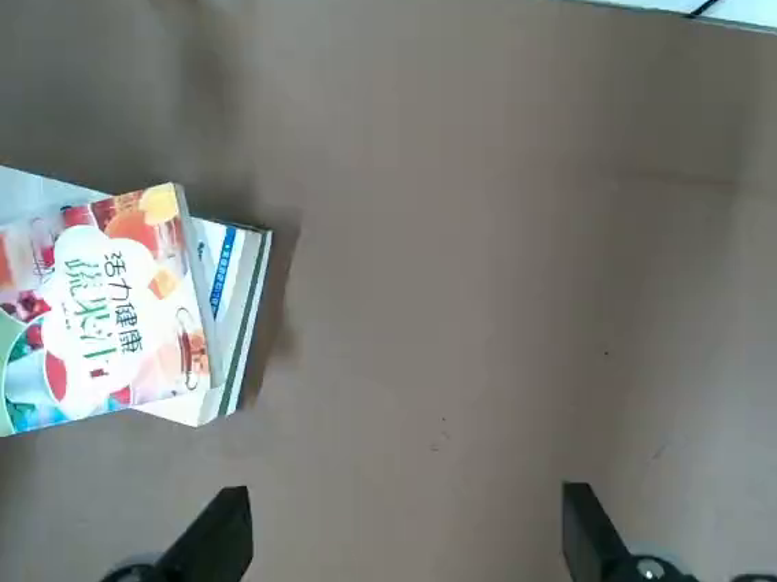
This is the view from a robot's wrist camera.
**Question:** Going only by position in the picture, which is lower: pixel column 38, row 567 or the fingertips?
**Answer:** In the picture, pixel column 38, row 567 appears lower than the fingertips.

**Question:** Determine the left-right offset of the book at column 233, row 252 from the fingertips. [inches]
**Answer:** About 6.4 inches to the left, I think.

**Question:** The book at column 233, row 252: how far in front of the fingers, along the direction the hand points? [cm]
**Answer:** About 28.7 centimetres, forward only.

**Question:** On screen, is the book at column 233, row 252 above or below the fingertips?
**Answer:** The book at column 233, row 252 appears above the fingertips in the image.

